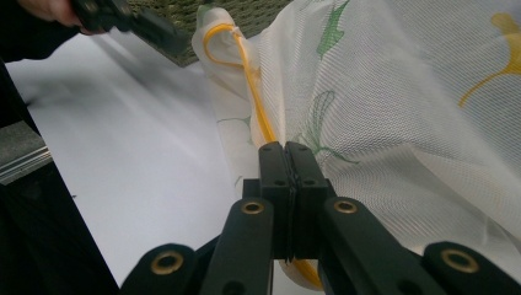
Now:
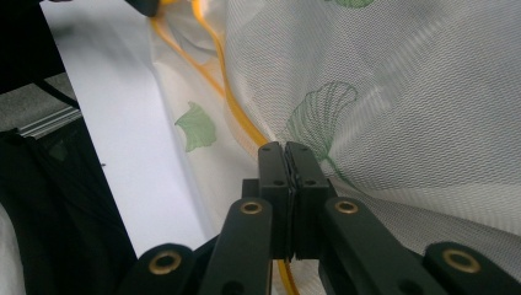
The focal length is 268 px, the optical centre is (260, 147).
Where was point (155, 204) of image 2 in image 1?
[133, 220]
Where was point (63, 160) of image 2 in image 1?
[36, 199]
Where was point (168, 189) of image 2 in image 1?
[145, 207]
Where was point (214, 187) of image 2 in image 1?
[185, 201]
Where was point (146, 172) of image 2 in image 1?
[124, 195]
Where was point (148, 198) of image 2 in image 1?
[127, 216]
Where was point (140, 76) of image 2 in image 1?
[114, 115]
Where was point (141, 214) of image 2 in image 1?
[122, 229]
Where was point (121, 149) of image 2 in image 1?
[99, 177]
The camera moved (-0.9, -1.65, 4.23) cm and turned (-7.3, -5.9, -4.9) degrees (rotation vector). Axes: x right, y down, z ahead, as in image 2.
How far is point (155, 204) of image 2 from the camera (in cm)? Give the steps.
In image 1: (133, 220)
Lens distortion: small
Without the rotation = (133, 220) rotated by (7.3, 5.9, 4.9) degrees = (164, 173)
Parallax in y = 173 - 204 = -31 px
Pixels from centre = 173 - 147 = 26 px
Depth = (focal length * move down - pixels from centre * move ahead) / parallax = (268 * (-1.65) - 26 * 4.23) / (-31) = (-442.2 - 109.98) / (-31) = -552.18 / (-31) = 17.8 cm
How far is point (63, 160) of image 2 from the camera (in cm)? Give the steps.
In image 1: (36, 199)
Lens distortion: small
Without the rotation = (36, 199) rotated by (7.3, 5.9, 4.9) degrees = (80, 145)
Parallax in x = 80 - 63 = 17 px
Pixels from centre = 80 - 260 = -180 px
Depth = (focal length * move right - pixels from centre * move ahead) / parallax = (268 * (-0.9) - (-180) * 4.23) / 17 = (-241.2 - (-761.4)) / 17 = 520.2 / 17 = 30.6 cm
